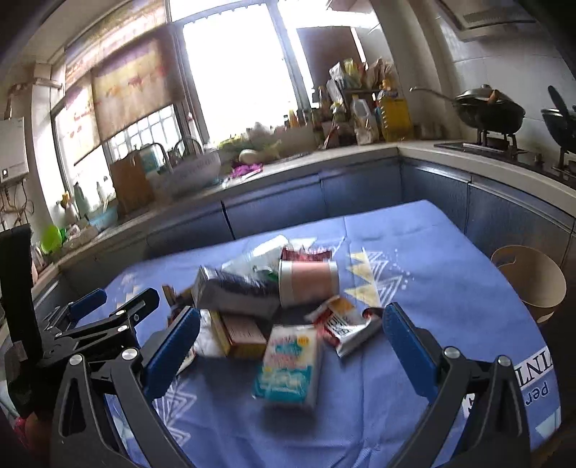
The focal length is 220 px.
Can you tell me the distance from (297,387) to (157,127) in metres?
1.792

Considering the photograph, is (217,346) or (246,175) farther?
(246,175)

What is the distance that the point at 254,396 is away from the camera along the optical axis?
0.196 m

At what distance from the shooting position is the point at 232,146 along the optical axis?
3.872 ft

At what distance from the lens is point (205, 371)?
0.266 meters

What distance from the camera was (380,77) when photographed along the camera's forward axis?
940mm

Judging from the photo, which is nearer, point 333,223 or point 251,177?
point 333,223

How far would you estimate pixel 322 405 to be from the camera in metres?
0.194

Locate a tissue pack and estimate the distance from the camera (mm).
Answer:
(292, 364), 215 mm

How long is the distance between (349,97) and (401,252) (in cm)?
107.2

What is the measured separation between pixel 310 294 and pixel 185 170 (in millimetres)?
772

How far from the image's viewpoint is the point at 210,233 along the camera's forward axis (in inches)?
33.21

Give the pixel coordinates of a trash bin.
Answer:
(533, 281)

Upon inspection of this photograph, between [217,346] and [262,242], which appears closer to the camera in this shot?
[217,346]

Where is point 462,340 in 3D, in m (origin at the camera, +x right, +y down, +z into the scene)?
(0.215, 0.117, 0.194)

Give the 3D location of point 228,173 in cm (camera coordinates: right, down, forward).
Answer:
(-30.0, -34.9, 100.3)

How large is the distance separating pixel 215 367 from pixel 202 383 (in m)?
0.032

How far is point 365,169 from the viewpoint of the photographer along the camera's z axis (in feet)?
2.727

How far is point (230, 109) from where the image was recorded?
1.213 m
